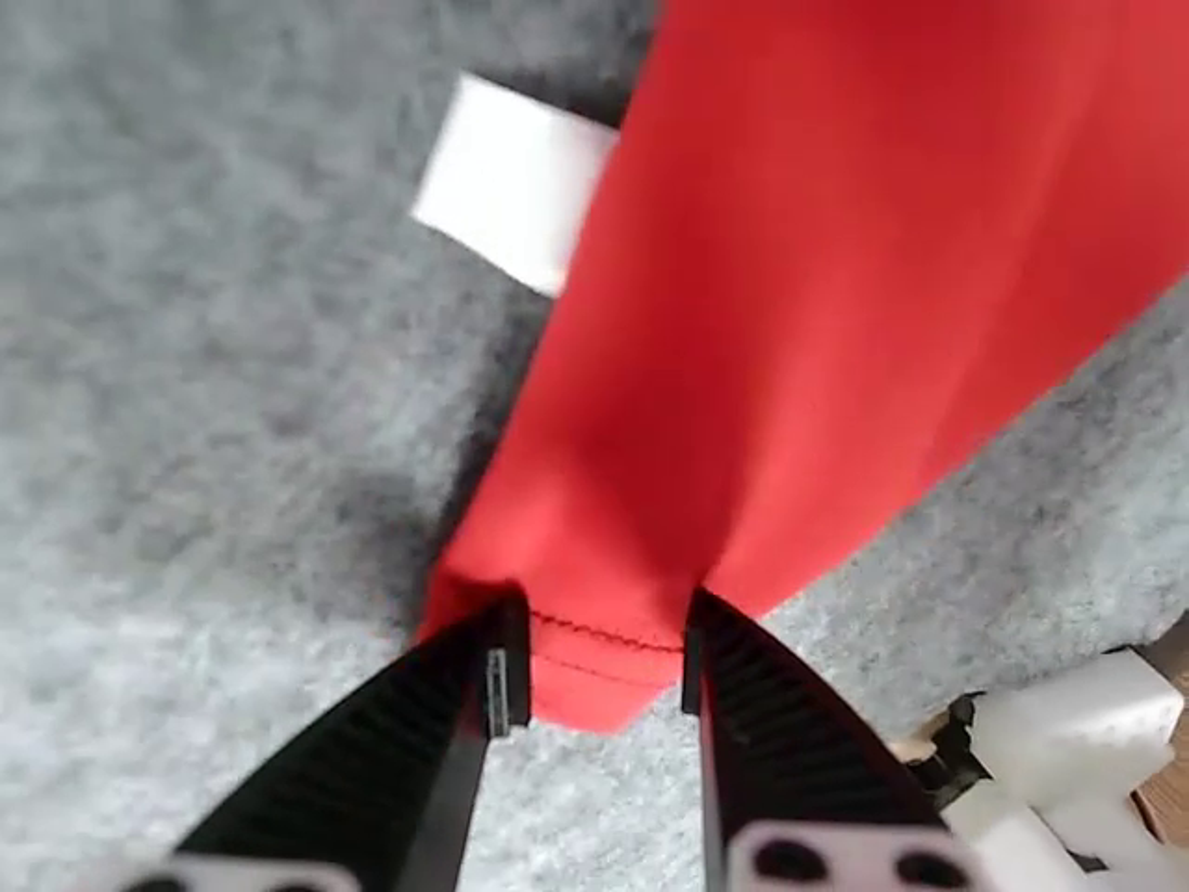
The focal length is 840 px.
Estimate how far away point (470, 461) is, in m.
0.113
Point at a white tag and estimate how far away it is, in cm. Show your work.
Location: (513, 168)
Edges: (483, 257), (541, 102)
Apparent span = √((541 - 483)² + (257 - 102)²) = 165 px
True span ≈ 1.8 cm
Distance from the camera = focal length · true span / apparent span = 840 · 1.8 / 165 = 9.2 cm
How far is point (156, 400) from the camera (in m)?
0.091
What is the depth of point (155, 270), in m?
0.083
